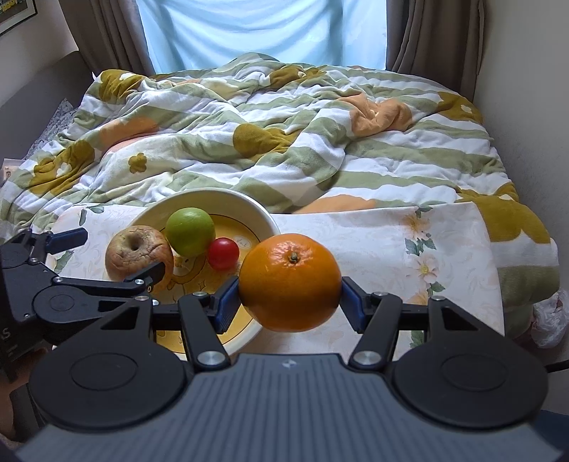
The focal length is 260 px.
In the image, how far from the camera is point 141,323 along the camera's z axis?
0.228ft

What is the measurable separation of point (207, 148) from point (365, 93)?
0.501 metres

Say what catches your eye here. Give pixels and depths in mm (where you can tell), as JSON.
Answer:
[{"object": "small glossy red fruit", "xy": [223, 253], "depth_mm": 242}, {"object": "striped quilt", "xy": [285, 135]}, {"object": "cream bowl", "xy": [261, 217], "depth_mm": 258}, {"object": "floral cloth", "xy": [409, 256], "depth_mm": 249}, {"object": "smooth round green fruit", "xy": [190, 232], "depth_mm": 237}]

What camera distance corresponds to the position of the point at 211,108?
0.765 m

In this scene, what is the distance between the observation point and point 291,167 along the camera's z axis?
1.684 feet

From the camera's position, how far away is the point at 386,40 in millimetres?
1041

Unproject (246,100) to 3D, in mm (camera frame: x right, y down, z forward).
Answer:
(-145, -419, 869)

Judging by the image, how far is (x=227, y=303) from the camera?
10.4 cm

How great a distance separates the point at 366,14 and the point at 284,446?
4.663ft

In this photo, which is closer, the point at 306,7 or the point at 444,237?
the point at 444,237

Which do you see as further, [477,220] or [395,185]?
[395,185]

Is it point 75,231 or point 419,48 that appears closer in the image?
point 75,231

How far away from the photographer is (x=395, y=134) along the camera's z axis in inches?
26.34

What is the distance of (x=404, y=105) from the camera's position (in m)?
0.689

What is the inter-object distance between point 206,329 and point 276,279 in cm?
4.4

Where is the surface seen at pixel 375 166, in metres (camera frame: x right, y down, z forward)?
(0.210, -0.126, 0.609)

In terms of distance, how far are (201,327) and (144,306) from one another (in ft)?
0.086

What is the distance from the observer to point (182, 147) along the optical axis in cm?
66.2
